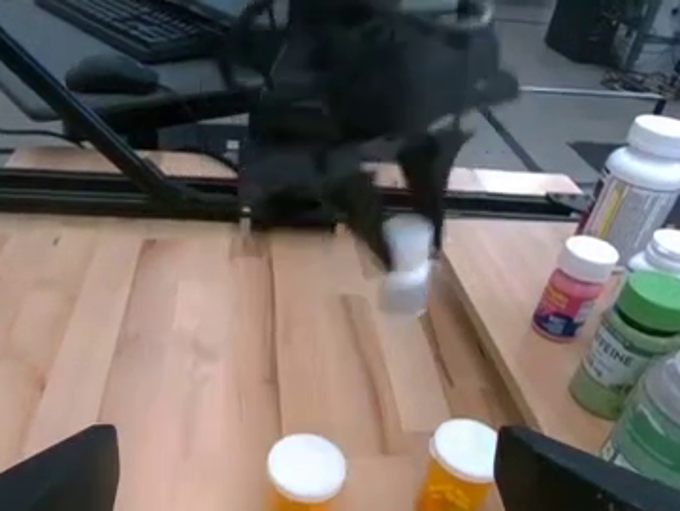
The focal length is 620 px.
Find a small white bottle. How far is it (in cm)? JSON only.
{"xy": [673, 255], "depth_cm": 45.3}
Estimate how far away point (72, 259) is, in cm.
62.0
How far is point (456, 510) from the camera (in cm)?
38.4
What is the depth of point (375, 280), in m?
0.627
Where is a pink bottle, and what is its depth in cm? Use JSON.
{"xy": [577, 281], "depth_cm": 46.4}
